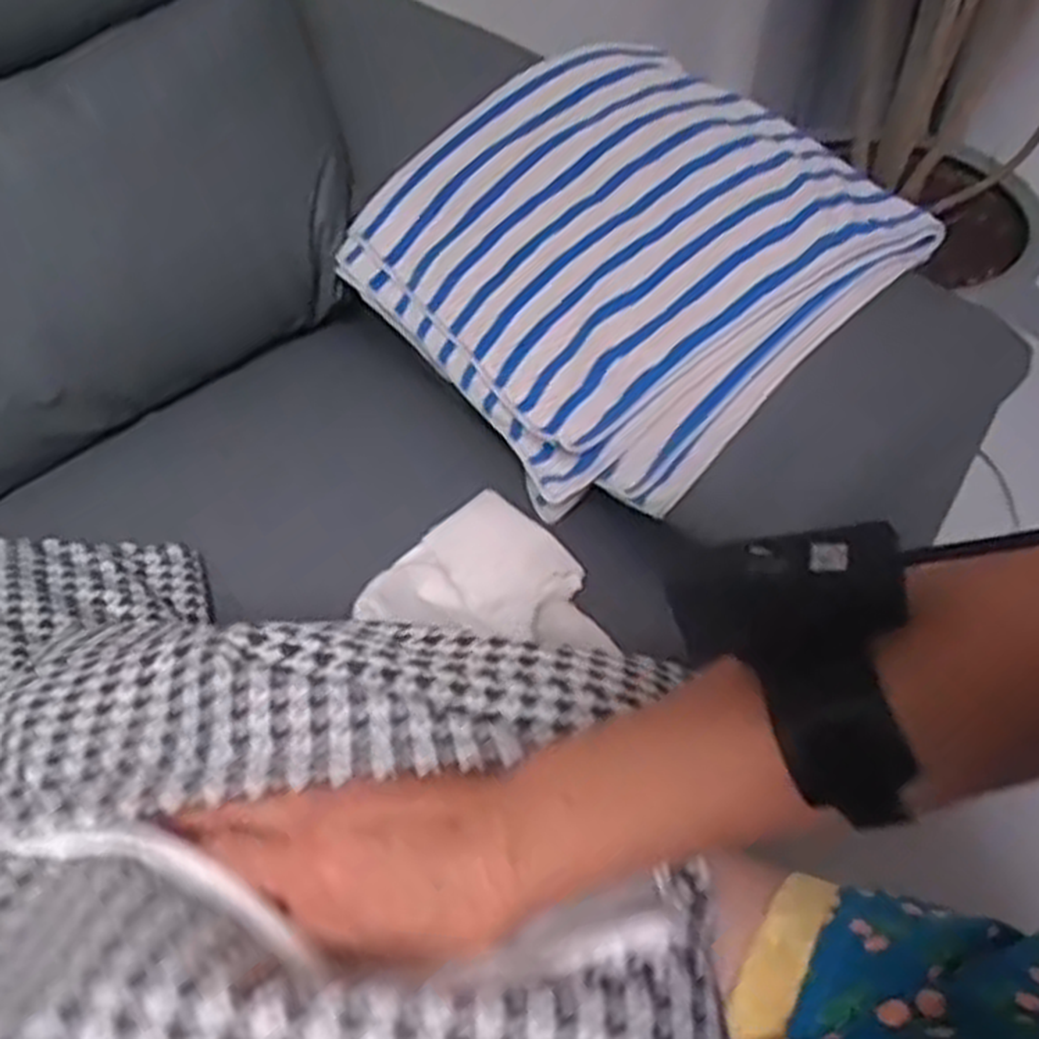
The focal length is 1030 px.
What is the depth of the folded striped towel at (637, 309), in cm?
76.8
